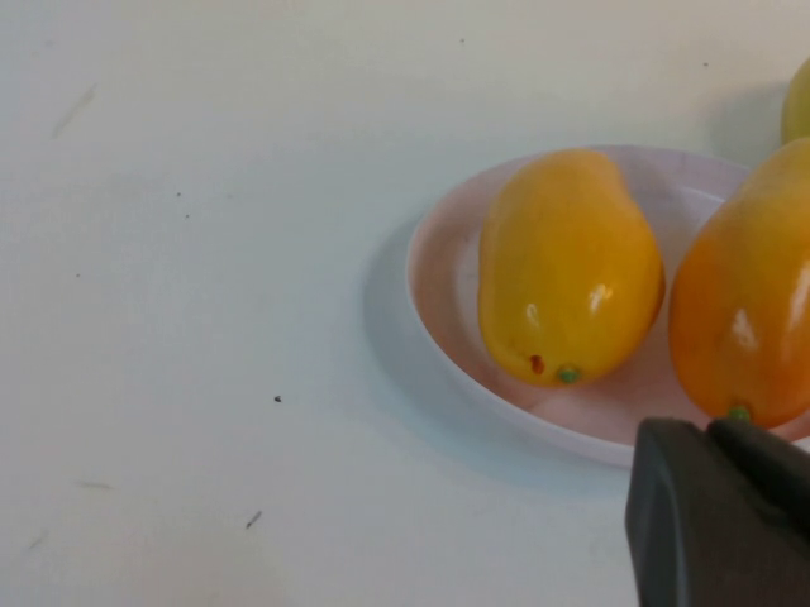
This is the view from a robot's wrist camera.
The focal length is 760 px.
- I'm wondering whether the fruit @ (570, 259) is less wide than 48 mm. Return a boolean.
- false
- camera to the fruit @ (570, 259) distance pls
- 246 mm
